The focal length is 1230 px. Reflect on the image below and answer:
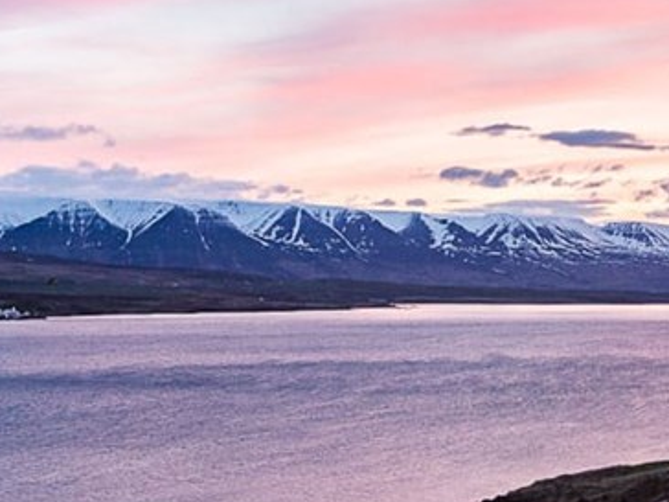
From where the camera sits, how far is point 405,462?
76262 millimetres

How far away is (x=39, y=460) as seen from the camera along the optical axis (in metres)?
80.4

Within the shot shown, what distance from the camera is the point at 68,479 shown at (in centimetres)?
7297

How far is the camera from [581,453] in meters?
79.1

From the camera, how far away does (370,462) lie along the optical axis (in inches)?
2987

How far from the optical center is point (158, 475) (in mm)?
73850

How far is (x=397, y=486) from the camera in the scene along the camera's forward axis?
6810 centimetres

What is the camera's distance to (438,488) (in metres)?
67.4

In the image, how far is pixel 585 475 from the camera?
65628 millimetres
